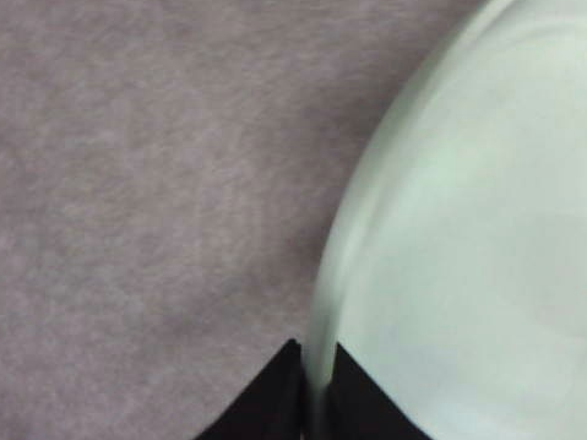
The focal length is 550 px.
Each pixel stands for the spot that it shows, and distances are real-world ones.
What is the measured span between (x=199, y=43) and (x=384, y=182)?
116 mm

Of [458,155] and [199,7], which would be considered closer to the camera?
[458,155]

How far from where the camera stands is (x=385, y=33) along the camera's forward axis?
0.21 metres

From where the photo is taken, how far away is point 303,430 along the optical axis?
0.355ft

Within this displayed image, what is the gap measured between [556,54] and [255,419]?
0.12 metres

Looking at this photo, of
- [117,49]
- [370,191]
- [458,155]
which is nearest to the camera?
[370,191]

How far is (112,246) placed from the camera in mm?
199

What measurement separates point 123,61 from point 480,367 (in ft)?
0.50

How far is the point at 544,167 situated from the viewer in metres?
0.16

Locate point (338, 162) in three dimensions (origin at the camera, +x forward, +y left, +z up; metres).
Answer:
(0.210, -0.017, 0.022)

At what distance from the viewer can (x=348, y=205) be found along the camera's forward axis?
0.10 m

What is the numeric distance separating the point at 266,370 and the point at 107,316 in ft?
0.37

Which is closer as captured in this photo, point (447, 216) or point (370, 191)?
point (370, 191)

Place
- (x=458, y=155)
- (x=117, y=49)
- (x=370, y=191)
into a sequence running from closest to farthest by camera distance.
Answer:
(x=370, y=191), (x=458, y=155), (x=117, y=49)

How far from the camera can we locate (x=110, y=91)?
0.19 metres

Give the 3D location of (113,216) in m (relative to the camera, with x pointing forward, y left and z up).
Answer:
(0.197, 0.063, 0.001)

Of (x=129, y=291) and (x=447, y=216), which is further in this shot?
(x=129, y=291)

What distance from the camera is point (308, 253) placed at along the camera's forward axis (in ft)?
0.70

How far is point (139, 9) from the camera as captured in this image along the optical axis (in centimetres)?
19.0

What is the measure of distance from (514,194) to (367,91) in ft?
0.25

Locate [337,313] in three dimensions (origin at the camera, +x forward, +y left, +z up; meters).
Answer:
(0.102, -0.008, -0.017)

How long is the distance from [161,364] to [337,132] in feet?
0.36

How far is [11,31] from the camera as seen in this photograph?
18.3 centimetres
